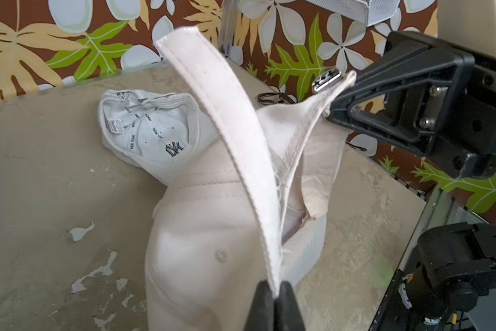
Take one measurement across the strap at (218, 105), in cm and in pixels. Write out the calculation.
Actual size ≈ 6.4 cm
Edge pixels: (182, 27), (280, 237)
Size in pixels = sqrt((280 - 182)^2 + (237 - 27)^2) = 232 px
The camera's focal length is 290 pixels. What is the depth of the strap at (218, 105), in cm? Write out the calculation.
Distance from the camera = focal length * actual size / size in pixels = 290 * 6.4 / 232 = 8.0 cm
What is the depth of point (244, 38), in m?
0.927
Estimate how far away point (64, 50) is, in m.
0.615
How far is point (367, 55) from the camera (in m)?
0.687
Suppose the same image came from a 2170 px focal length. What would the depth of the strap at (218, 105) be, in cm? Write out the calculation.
Distance from the camera = focal length * actual size / size in pixels = 2170 * 6.4 / 232 = 59.9 cm
